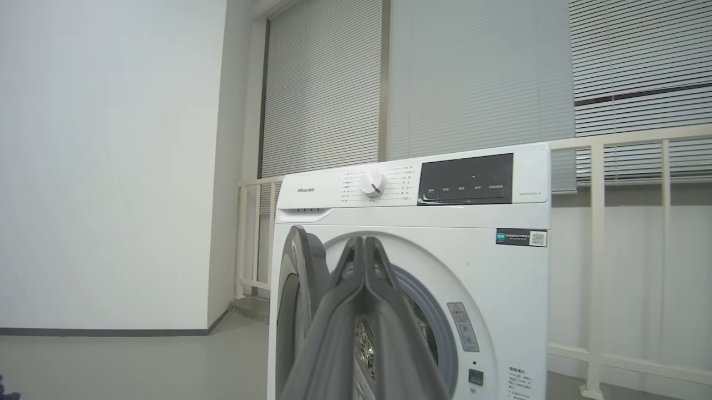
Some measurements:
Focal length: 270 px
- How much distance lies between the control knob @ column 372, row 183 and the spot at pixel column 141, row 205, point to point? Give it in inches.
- around 64 inches
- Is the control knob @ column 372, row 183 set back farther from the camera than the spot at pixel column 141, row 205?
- nope
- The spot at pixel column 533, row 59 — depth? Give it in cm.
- around 103 centimetres
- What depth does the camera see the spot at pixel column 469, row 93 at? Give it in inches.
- around 46 inches
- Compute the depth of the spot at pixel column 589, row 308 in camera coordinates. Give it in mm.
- around 946 millimetres
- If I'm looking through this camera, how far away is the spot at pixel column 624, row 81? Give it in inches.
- around 34 inches
